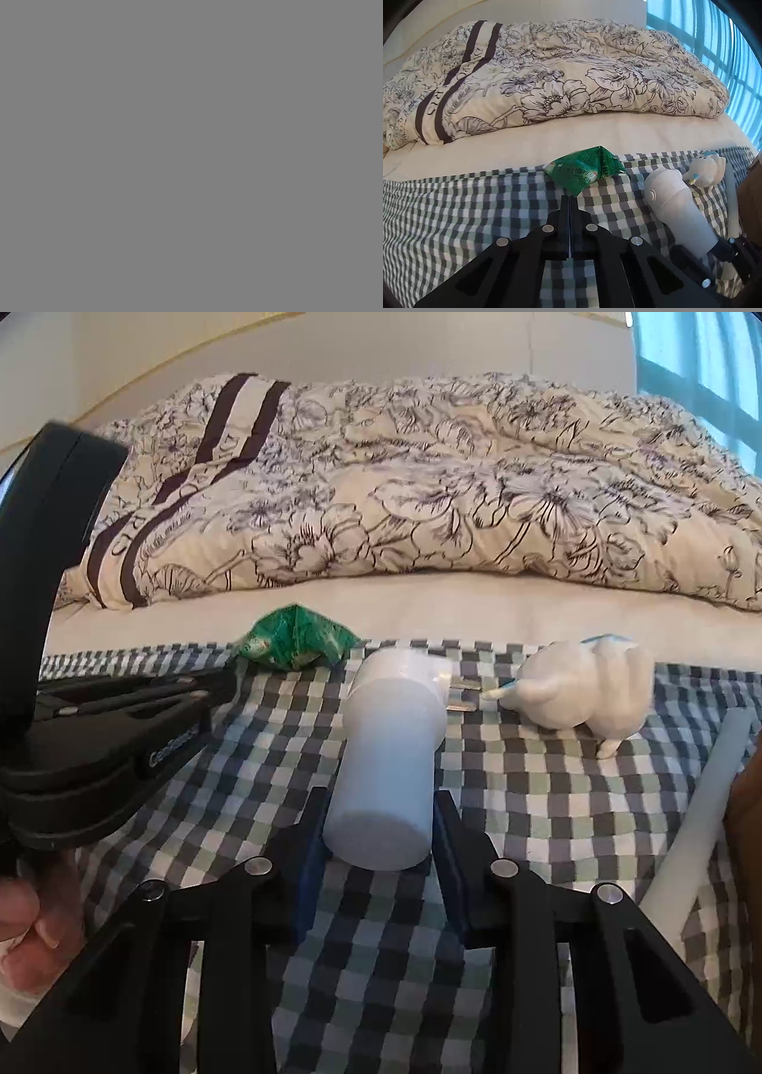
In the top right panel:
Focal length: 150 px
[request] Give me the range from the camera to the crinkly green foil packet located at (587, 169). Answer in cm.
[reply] Looks like 13 centimeters.
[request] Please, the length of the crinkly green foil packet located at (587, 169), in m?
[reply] 0.06 meters end to end.
